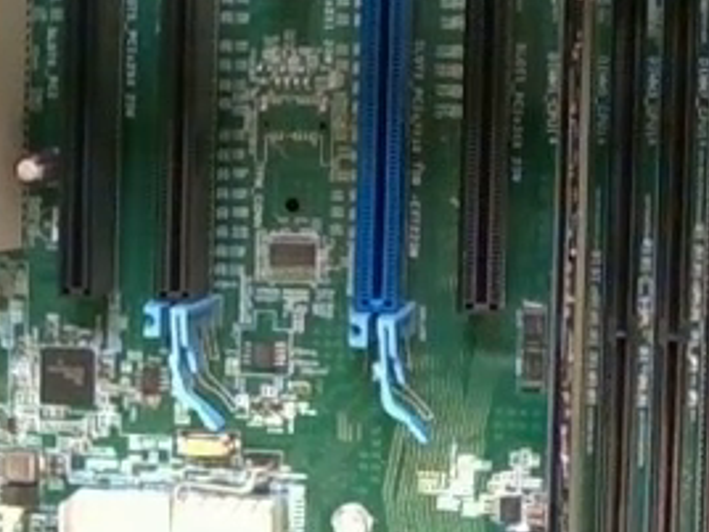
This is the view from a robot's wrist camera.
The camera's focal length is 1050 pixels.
The surface at 255,424 has a depth from the camera of 22.6cm.
Relative to the camera, the surface at 670,300 sits at a depth of 20.5cm.
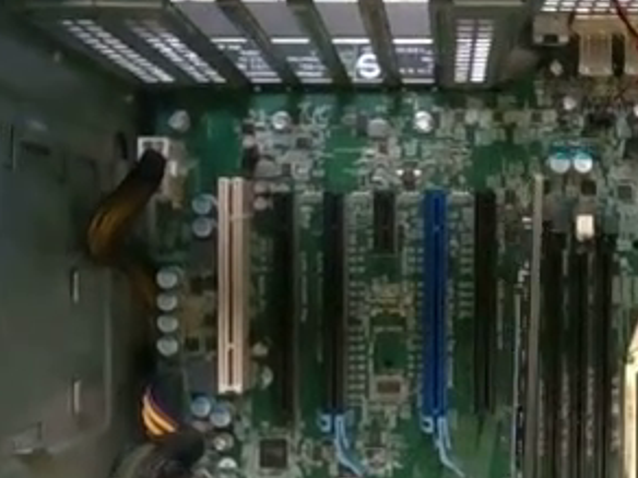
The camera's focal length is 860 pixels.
The surface at 119,147 has a depth from the camera of 35.7cm.
Relative to the camera, the surface at 315,79 sits at a depth of 35.1cm.
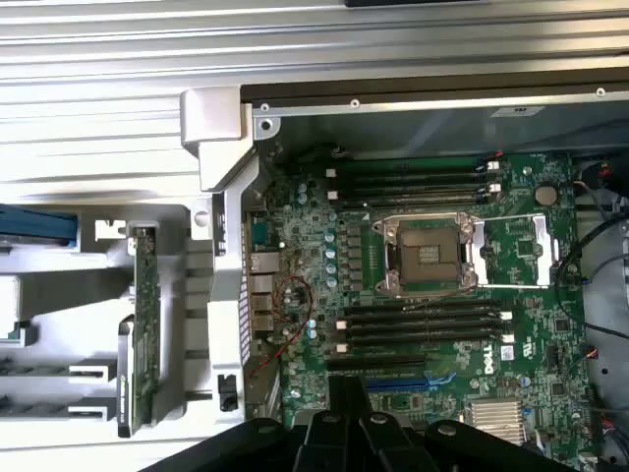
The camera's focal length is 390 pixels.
The surface at 215,320 has a depth from the camera of 20.9cm.
Relative to the camera, the surface at 199,221 sits at a depth of 22.8cm.
